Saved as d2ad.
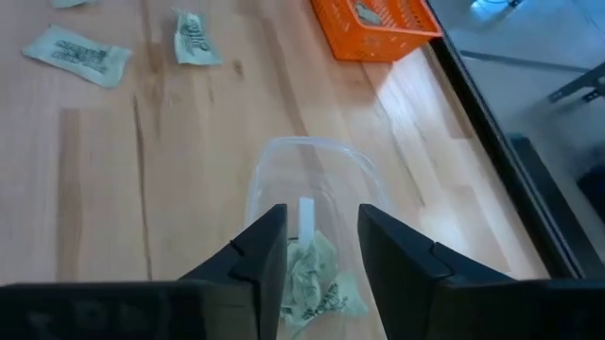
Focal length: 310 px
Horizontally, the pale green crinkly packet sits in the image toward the left.
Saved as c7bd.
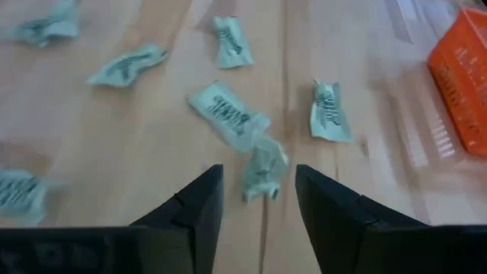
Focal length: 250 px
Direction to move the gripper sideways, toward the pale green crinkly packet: left.
